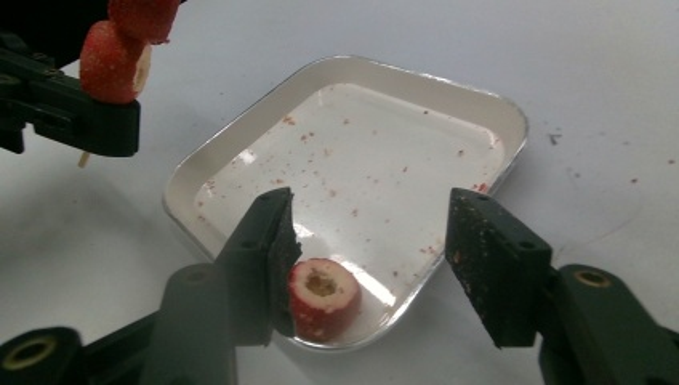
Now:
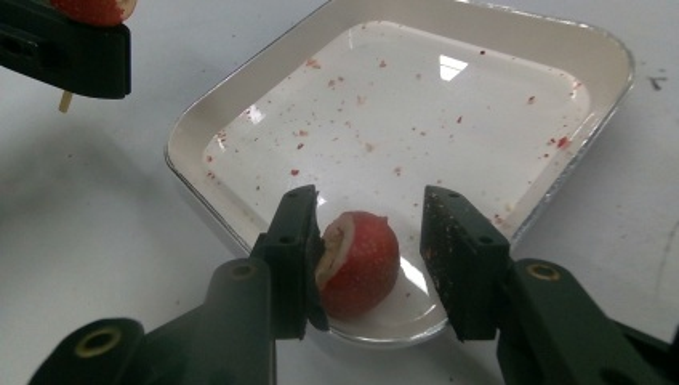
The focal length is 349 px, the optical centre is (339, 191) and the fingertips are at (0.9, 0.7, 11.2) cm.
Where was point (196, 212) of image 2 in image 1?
[188, 250]
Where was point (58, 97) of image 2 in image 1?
[78, 156]
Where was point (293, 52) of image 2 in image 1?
[273, 110]
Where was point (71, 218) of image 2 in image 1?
[76, 257]
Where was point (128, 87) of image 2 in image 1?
[137, 146]
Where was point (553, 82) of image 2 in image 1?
[478, 138]
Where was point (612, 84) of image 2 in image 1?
[516, 142]
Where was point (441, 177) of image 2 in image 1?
[389, 217]
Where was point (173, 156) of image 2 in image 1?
[169, 201]
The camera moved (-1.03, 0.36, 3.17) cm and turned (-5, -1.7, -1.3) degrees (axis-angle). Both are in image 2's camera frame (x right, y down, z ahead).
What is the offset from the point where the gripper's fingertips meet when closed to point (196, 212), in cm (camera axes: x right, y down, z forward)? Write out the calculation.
Match in image 1: (188, 250)
Lens distortion: small
Corrected for the turn = (188, 250) rotated by (5, 1.7, 1.3) degrees = (201, 215)
Parallax in x = 201 - 196 = 5 px, too small to triangulate
Depth by eye ≈ 15.4 cm
Right of the camera = (x - centre x) * depth / focal length = (196 - 339) * 15.4 / 349 = -6.3 cm
Down from the camera = (y - centre y) * depth / focal length = (212 - 191) * 15.4 / 349 = 0.9 cm
From the fingertips = (right, down, depth) - fingertips = (-6.3, 0.9, 15.4) - (0.9, 0.7, 11.2) = (-7.2, 0.2, 4.2) cm
Between the fingers? no
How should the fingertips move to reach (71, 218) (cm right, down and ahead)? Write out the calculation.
Match in image 1: (76, 257)
Lens distortion: small
Corrected for the turn = (76, 257) rotated by (5, 1.7, 1.3) degrees = (94, 219)
Parallax in x = 94 - 71 = 23 px
Pixels from centre = 94 - 339 = -245 px
Depth = (focal length * move right - pixels from centre * move ahead) / parallax = (349 * (-1.03) - (-245) * 3.17) / 23 = (-359.47 - (-776.65)) / 23 = 417.18 / 23 = 18.1 cm
Right of the camera = (x - centre x) * depth / focal length = (71 - 339) * 18.1 / 349 = -13.9 cm
Down from the camera = (y - centre y) * depth / focal length = (218 - 191) * 18.1 / 349 = 1.4 cm
From the fingertips = (right, down, depth) - fingertips = (-13.9, 1.4, 18.1) - (0.9, 0.7, 11.2) = (-14.8, 0.7, 6.9) cm
Between the fingers? no
